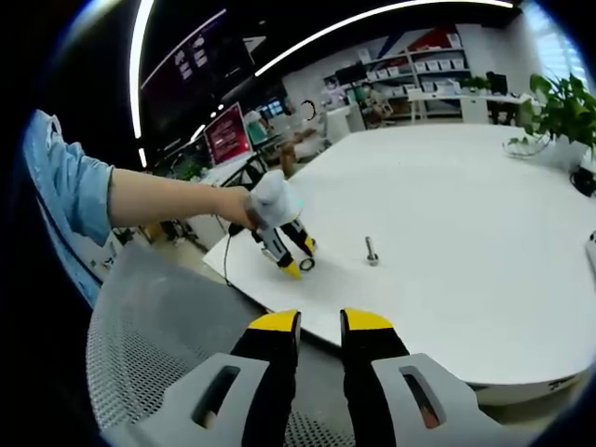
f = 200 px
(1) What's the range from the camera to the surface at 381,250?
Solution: 35.4 cm
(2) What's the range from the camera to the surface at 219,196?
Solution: 29.0 cm
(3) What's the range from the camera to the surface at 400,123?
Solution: 398.9 cm
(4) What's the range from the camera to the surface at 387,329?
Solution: 8.0 cm
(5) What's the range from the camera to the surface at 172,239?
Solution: 352.4 cm
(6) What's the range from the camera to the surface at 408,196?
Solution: 45.2 cm
